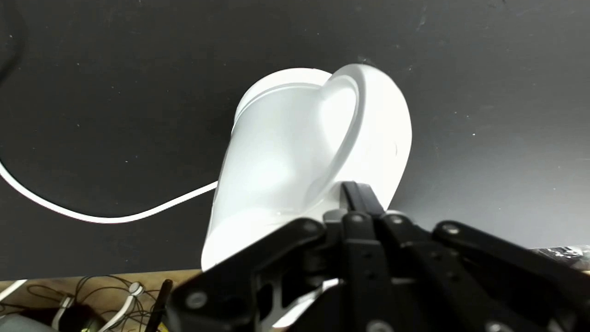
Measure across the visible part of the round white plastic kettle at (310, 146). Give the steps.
True size ≈ 13.1 cm
Edges: (219, 178), (408, 113)
Apparent size = sqrt((408 - 219)^2 + (178 - 113)^2) = 200 px
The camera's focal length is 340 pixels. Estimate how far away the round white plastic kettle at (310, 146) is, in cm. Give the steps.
Distance from the camera = focal length * true size / apparent size = 340 * 13.1 / 200 = 22.3 cm
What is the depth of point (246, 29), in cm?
29.7
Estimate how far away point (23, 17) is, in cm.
29.3
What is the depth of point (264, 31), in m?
0.30
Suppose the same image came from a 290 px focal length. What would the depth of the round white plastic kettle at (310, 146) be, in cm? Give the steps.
Distance from the camera = focal length * true size / apparent size = 290 * 13.1 / 200 = 19.0 cm
